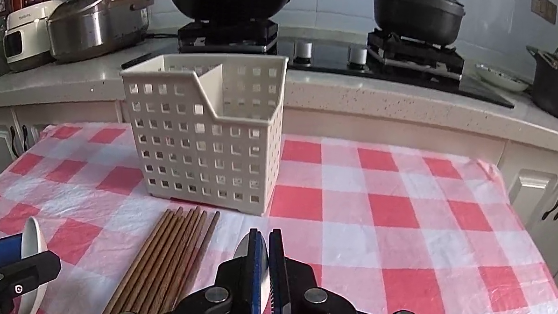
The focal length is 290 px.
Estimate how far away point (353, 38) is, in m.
0.854
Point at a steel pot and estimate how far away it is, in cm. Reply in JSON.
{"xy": [417, 12], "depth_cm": 48.6}
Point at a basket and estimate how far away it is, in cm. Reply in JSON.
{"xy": [207, 115], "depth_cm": 24.8}
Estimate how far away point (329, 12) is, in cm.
85.3
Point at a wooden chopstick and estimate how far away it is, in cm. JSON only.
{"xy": [165, 217], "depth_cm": 29.2}
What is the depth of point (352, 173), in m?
0.372
